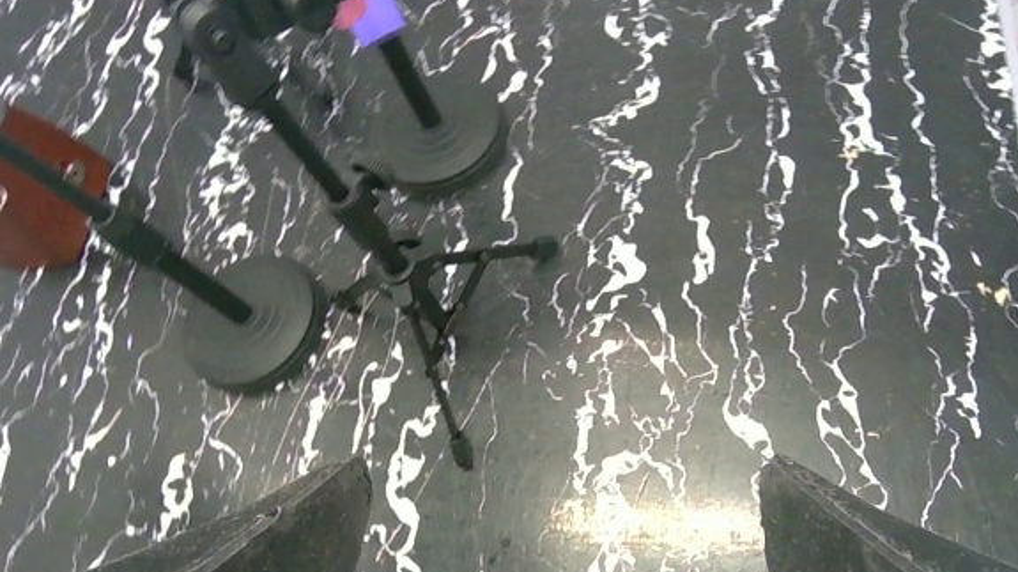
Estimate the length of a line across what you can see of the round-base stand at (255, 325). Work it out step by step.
Actual size ≈ 10.5 cm
Endpoints: (202, 376), (309, 275)
Size in pixels = √((309 − 202)² + (376 − 275)²) = 147 px
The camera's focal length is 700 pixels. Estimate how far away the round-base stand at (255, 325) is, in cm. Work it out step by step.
Distance from the camera = focal length × actual size ÷ size in pixels = 700 × 10.5 ÷ 147 = 50.0 cm
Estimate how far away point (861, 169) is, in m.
0.469
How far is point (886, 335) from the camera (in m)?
0.426
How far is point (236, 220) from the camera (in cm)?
55.7
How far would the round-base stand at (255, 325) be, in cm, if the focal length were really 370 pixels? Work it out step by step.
Distance from the camera = focal length × actual size ÷ size in pixels = 370 × 10.5 ÷ 147 = 26.4 cm
